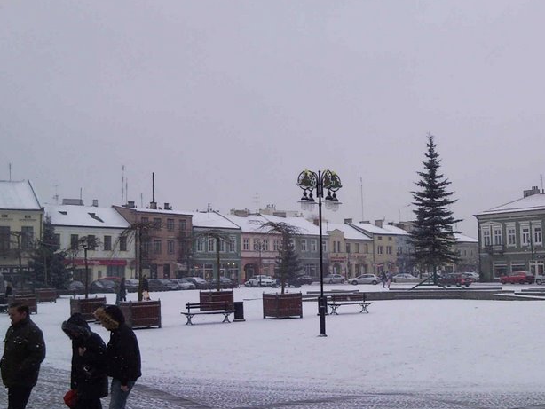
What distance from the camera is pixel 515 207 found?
77.9m

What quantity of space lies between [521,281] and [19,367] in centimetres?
6296

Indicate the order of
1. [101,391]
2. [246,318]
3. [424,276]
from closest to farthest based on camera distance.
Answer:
[101,391], [246,318], [424,276]

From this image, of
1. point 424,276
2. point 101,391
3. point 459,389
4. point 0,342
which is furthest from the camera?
point 424,276

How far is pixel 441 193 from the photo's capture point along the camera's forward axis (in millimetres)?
56725

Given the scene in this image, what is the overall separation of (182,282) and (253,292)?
13247 millimetres

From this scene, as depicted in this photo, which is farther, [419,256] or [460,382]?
[419,256]

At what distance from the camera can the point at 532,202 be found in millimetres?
77099

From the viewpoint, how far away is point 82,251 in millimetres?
75918

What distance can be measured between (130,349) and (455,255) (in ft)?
173

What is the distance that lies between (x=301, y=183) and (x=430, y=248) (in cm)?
3502

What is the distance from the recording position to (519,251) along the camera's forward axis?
249 ft

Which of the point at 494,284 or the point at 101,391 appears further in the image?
the point at 494,284

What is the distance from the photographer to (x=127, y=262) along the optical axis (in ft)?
259

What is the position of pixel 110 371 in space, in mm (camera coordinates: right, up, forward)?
(-1612, -1666, 7451)

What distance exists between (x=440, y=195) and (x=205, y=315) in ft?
109

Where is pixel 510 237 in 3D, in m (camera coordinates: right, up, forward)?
(25.12, -3.47, 76.88)

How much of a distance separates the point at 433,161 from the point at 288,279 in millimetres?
22406

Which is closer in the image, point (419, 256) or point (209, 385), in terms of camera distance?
point (209, 385)

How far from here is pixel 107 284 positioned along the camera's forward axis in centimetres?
6669

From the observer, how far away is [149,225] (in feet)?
112

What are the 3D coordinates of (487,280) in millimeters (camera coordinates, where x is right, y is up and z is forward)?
(22621, -8029, 76718)

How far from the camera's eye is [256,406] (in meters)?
10.7
